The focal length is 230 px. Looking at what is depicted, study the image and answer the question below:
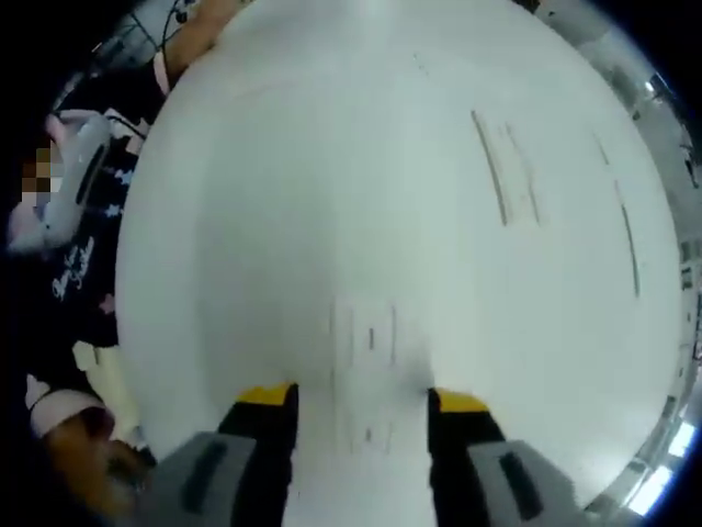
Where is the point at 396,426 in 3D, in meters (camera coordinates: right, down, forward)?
(0.022, 0.086, 0.117)

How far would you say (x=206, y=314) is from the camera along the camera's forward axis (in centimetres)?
12.2

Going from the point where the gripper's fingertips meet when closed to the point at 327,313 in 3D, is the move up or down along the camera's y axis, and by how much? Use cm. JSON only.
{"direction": "up", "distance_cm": 3.8}

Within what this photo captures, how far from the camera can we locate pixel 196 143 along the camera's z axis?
0.131 metres

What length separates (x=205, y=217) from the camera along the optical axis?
0.414ft

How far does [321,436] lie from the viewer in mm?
116

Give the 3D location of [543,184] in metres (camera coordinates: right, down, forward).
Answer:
(0.145, -0.075, 0.126)

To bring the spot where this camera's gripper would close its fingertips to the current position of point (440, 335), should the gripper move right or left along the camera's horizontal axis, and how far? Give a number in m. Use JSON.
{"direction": "right", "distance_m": 0.034}

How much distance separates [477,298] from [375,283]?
0.061 metres

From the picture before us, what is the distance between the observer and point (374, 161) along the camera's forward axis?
0.418ft

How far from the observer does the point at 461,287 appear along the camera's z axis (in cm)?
12.2

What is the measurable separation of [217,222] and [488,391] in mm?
204

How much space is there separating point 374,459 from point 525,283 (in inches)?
5.86

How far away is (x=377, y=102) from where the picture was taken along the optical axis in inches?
5.17

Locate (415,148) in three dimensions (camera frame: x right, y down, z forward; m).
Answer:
(0.036, -0.085, 0.128)

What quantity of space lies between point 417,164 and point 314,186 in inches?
2.55

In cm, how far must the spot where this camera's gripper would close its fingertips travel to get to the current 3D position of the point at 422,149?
14.3

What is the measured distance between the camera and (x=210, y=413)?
117 mm

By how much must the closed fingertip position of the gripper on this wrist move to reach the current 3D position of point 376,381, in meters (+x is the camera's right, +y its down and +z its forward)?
(-0.002, 0.000, -0.009)

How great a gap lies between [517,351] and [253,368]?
0.538 ft

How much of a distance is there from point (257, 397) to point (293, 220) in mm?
95

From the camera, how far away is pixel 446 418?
7.7cm
